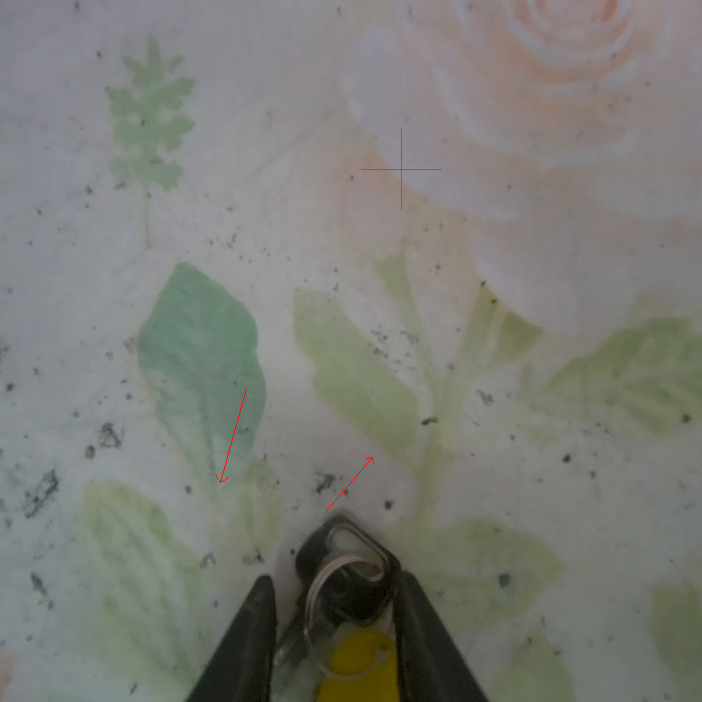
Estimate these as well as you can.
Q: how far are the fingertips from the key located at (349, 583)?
around 0.7 centimeters
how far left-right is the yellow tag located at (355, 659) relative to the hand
0.6 centimeters right
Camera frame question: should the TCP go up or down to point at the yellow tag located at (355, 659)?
down
